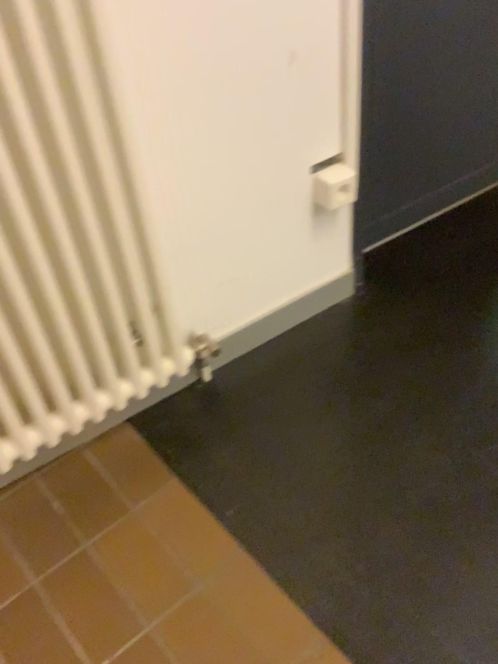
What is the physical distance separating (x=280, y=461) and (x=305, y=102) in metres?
0.71

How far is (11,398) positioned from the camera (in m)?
1.19

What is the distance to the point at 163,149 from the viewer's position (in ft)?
3.85

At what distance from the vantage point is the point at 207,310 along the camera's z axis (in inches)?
57.5

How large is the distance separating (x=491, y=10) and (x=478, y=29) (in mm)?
52

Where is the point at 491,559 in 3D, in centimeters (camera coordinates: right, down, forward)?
(42, 39, 117)

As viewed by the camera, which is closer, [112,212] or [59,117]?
[59,117]

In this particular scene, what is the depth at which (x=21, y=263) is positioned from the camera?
3.47 feet

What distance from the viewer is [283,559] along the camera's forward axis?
3.96 ft

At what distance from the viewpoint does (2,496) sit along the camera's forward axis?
4.48ft

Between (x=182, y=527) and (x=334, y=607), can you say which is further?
(x=182, y=527)

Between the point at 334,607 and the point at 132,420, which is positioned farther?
the point at 132,420

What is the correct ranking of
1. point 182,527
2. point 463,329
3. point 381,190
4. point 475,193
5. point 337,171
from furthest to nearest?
point 475,193 → point 381,190 → point 463,329 → point 337,171 → point 182,527

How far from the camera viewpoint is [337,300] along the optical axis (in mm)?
1658

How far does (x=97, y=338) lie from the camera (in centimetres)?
122

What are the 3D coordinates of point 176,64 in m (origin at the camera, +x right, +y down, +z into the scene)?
(-0.12, -0.44, 1.10)

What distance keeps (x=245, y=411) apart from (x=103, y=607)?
1.55ft

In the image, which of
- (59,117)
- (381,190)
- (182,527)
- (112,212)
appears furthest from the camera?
(381,190)

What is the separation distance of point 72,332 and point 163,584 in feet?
1.54

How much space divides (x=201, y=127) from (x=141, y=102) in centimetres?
13

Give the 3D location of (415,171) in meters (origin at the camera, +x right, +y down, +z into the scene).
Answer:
(0.44, -0.43, 1.77)

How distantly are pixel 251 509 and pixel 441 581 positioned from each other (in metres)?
0.36

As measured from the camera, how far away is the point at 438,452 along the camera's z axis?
1334 millimetres
